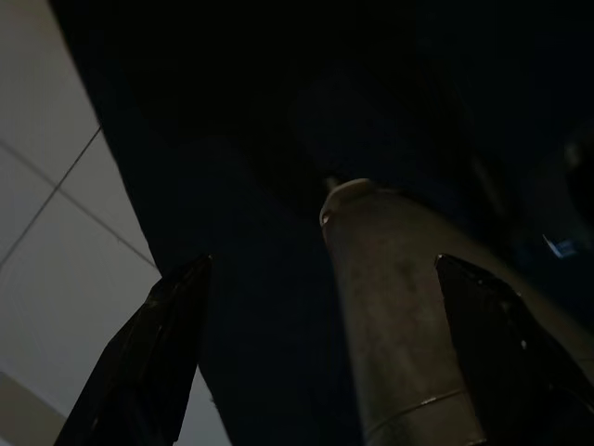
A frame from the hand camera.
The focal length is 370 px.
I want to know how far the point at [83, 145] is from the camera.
~61.7 centimetres
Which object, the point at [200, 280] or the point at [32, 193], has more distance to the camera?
the point at [32, 193]
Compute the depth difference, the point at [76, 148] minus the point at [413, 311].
~49.1 centimetres
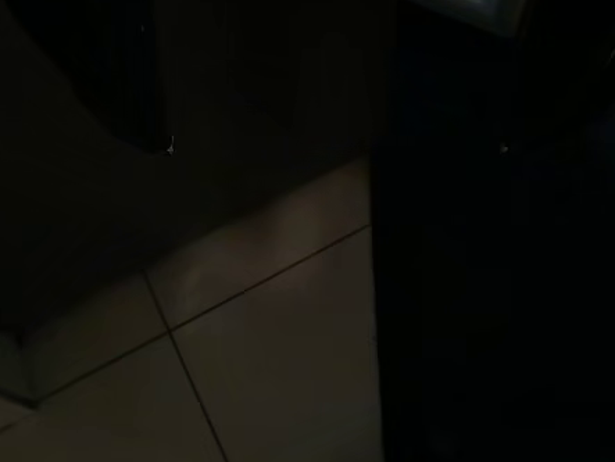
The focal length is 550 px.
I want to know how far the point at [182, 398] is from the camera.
~63.8 centimetres
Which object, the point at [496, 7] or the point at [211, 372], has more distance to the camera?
the point at [496, 7]
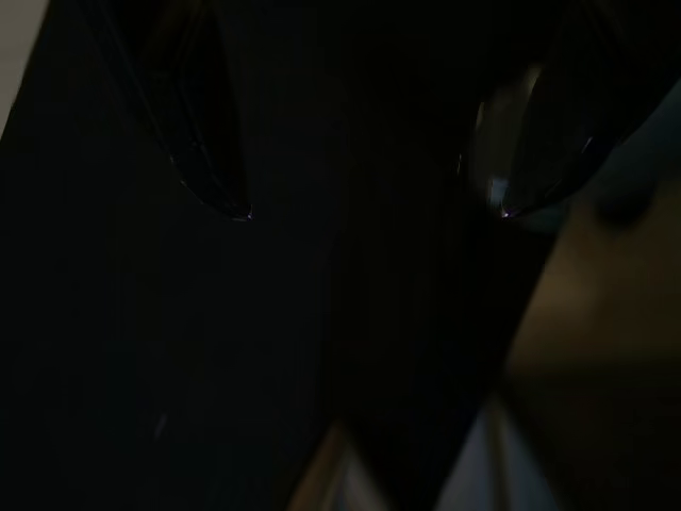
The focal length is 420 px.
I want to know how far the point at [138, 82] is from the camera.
~6.5 centimetres
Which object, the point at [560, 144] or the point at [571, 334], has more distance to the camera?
the point at [571, 334]
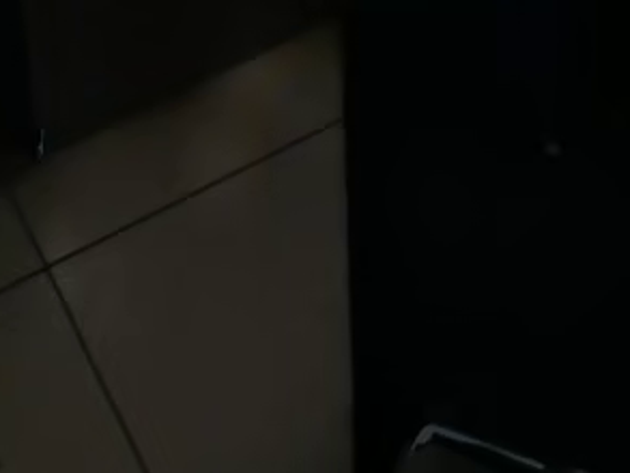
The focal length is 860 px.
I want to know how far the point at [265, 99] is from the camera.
~78.3 centimetres
